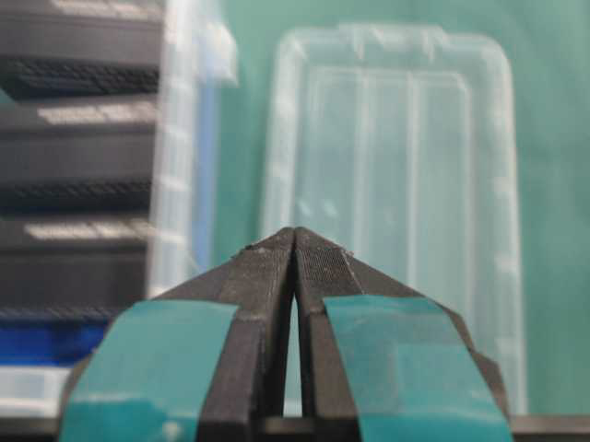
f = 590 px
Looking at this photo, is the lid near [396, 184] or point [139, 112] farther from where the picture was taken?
The lid near [396, 184]

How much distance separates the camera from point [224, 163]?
50.2 cm

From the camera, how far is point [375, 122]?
50.6 cm

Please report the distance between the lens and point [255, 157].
50.2 cm

